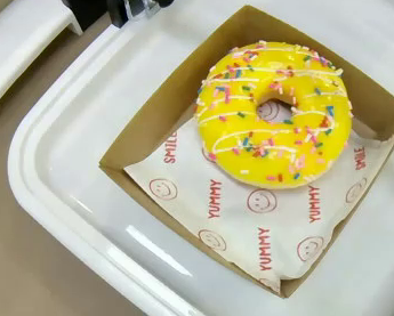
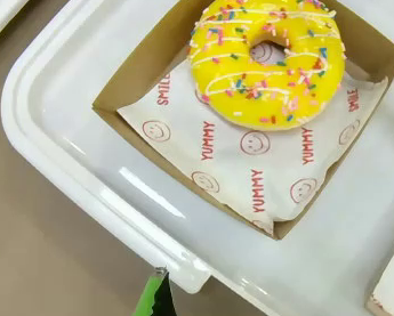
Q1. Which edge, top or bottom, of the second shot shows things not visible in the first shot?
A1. bottom

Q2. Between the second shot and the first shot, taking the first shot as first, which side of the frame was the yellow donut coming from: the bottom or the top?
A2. the bottom

